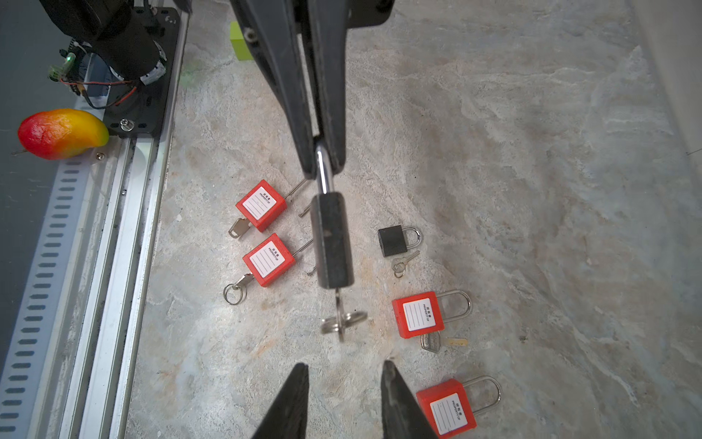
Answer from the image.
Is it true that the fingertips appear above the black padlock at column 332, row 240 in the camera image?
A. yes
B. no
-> B
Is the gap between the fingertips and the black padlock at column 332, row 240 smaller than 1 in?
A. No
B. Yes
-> A
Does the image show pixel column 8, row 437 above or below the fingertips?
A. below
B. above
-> A
